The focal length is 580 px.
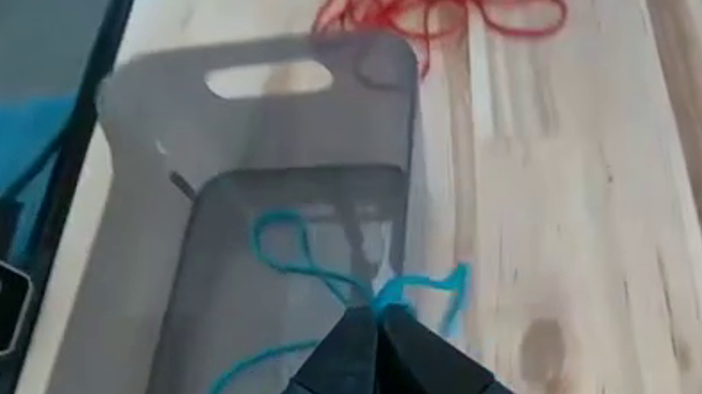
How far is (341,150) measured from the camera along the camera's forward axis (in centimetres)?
28.5

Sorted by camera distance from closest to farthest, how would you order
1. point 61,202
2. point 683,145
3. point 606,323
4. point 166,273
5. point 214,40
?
point 606,323 < point 683,145 < point 166,273 < point 61,202 < point 214,40

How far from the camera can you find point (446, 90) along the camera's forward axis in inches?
11.94

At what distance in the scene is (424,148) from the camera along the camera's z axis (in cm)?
28.8

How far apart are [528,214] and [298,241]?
0.345ft

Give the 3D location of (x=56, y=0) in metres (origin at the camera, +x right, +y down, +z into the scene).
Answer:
(-1.052, -0.697, 2.052)

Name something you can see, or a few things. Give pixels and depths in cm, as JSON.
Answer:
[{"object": "translucent grey basket", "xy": [280, 232], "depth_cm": 28.1}]

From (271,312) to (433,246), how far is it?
0.079 m

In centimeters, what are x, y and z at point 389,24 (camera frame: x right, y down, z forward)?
(2.1, -9.7, 33.4)

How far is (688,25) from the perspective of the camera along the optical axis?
28.9 centimetres

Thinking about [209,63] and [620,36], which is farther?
[620,36]

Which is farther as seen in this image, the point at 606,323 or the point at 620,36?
the point at 620,36

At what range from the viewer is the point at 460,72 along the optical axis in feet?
1.008

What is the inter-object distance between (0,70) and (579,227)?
216.1 cm

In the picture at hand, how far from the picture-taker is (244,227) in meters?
0.287

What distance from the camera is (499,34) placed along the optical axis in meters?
0.313

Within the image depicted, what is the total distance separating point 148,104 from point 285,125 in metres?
0.062

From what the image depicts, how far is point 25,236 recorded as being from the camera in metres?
0.309
